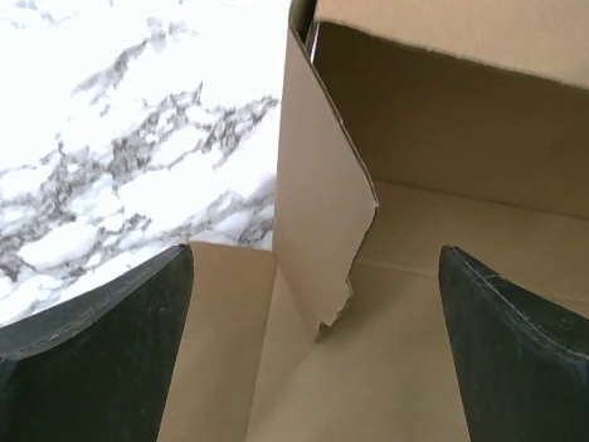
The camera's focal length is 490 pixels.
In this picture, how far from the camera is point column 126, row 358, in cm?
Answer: around 10.8 centimeters
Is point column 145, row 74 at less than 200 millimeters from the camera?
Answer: no
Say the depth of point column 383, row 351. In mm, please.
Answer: around 274 millimeters
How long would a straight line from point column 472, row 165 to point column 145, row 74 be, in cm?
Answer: around 22.4 centimeters
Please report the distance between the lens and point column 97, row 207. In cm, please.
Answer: around 29.7 centimeters
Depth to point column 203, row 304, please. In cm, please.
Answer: around 27.8 centimeters
